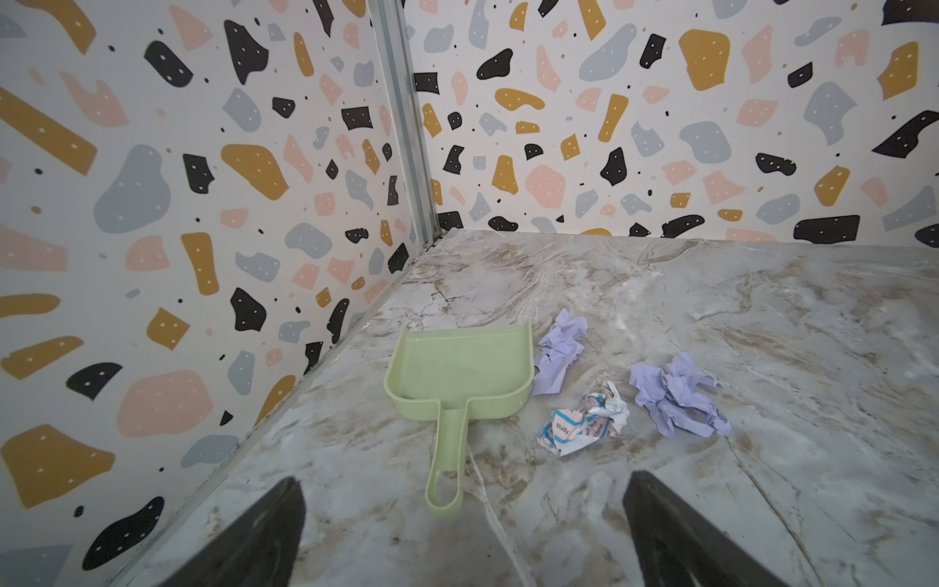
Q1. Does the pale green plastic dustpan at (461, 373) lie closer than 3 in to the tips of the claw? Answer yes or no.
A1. no

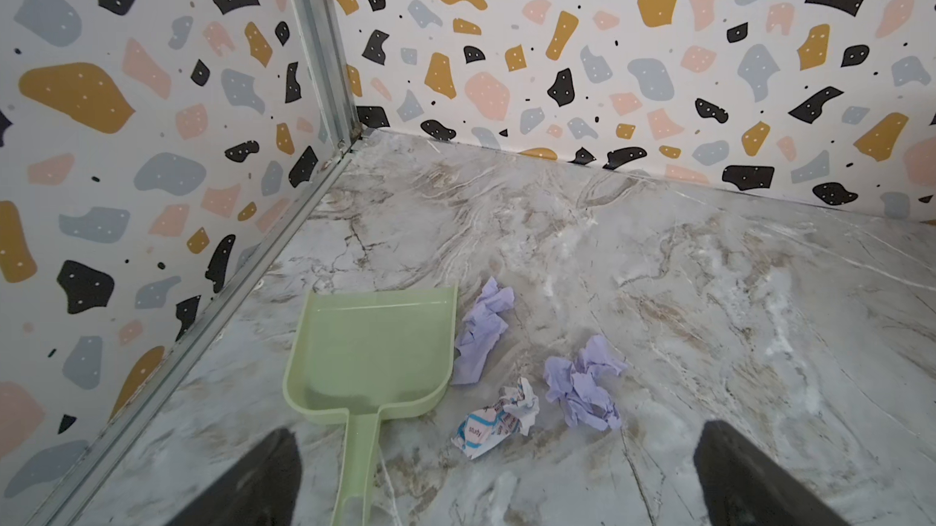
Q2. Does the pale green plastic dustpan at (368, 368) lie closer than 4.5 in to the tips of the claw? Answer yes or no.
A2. no

